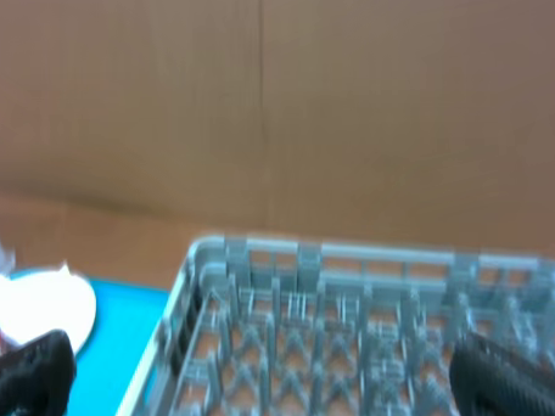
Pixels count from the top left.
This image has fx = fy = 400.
**Question:** distance from camera to the rack at x=363, y=318? Answer 'NOT_FOUND' if you can't see it.
**Answer:** 19.7 inches, roughly.

**Question:** Hey, which is nearer the camera, the surface at x=136, y=58 or the surface at x=97, y=375?
**Answer:** The surface at x=97, y=375 is in front.

**Question:** Estimate the real-world distance between the surface at x=225, y=16 and the surface at x=292, y=263.
**Answer:** Close to 12.9 inches.

